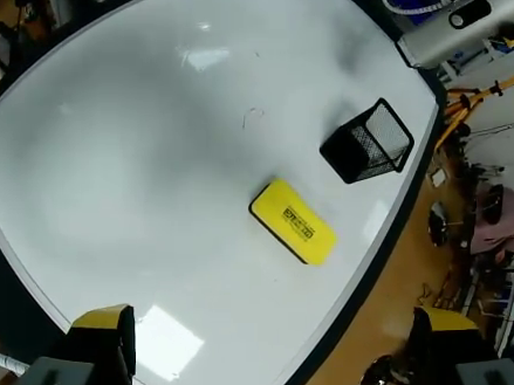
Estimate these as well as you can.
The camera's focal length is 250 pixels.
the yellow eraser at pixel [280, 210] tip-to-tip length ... 11.1 centimeters
